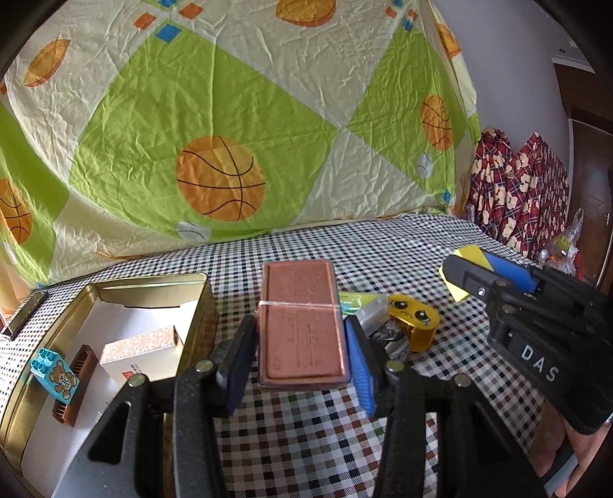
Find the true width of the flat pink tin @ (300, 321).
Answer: roughly 4.2 cm
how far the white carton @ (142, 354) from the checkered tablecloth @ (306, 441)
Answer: roughly 13.9 cm
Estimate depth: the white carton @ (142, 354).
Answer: The camera is 14.2 cm from the white carton @ (142, 354).
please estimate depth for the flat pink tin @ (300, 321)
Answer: Estimated at 11.3 cm.
